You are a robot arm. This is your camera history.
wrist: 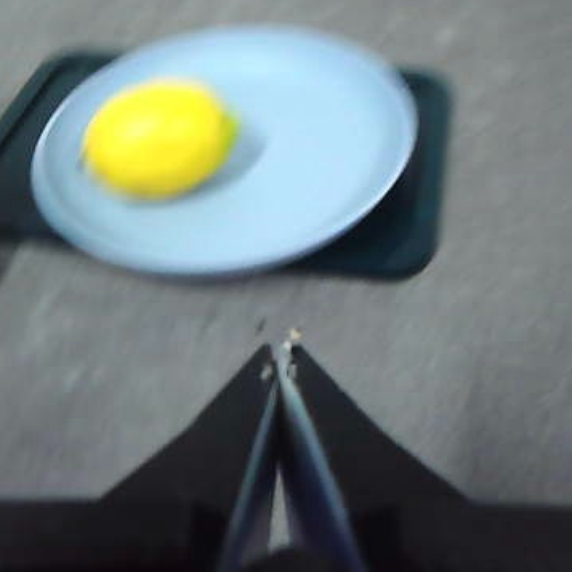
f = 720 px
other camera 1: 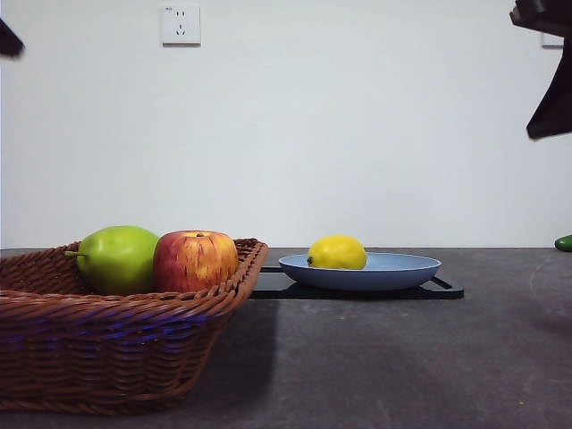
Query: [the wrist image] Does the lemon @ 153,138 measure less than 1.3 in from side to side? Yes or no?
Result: no
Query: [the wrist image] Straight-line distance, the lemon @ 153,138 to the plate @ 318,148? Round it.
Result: Estimated: 4 in.
